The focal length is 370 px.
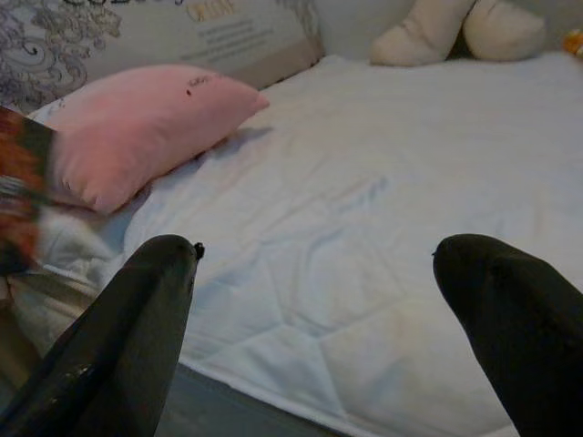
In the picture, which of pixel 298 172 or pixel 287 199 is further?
pixel 298 172

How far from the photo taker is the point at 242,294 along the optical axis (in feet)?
1.14

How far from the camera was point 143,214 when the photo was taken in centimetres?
47.9

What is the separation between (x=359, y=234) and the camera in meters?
0.39

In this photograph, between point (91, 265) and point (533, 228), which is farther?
point (91, 265)

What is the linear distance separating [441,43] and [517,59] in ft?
0.66

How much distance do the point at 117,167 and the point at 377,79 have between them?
2.444ft

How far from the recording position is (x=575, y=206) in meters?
0.39

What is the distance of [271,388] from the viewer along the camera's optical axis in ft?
0.98

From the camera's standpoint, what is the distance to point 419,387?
0.26m

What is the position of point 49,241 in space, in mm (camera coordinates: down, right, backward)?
(33, -301, -458)

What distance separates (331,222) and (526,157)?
0.30 m

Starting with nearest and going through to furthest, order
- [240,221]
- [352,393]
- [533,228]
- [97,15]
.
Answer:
[352,393] < [533,228] < [240,221] < [97,15]

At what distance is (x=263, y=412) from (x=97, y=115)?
41.0 centimetres

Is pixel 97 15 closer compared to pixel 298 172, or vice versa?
pixel 298 172

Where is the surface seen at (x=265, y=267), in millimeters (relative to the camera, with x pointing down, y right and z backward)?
(52, -26, -367)

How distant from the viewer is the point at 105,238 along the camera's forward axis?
0.46 metres

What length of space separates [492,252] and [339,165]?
468 millimetres

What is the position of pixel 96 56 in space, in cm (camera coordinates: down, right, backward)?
(-29.1, -35.8, -67.4)

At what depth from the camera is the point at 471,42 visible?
1020mm

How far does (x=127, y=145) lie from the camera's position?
1.541 ft

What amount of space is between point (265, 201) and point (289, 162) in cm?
12.3

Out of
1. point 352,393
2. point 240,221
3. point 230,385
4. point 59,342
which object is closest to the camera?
point 59,342
